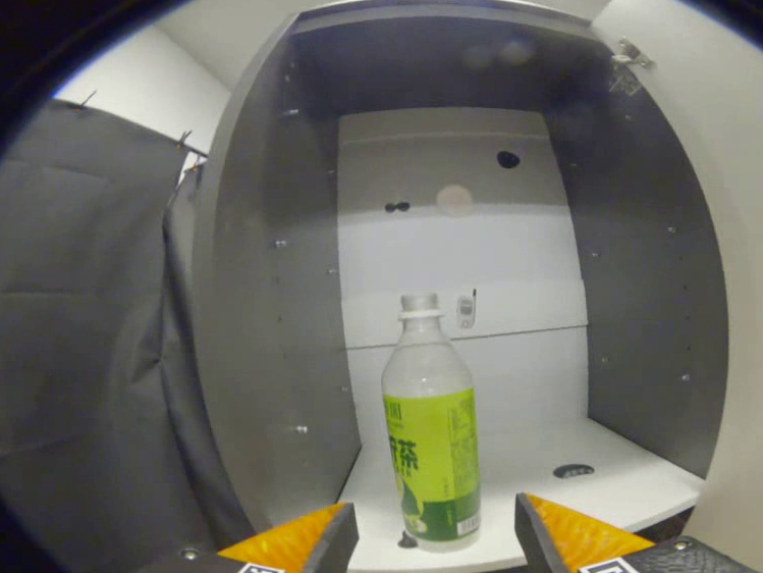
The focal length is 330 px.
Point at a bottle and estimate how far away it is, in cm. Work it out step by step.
Position in the image: (427, 385)
Opposite edges: (387, 427), (474, 416)
Size in the image = sqrt((474 - 387)**2 + (427 - 416)**2) = 88 px
Actual size ~ 6.0 cm
Distance = focal length * actual size / size in the image = 330 * 6.0 / 88 = 22.5 cm
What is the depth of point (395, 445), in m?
0.215
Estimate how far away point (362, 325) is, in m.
0.466
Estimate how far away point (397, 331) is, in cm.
46.9
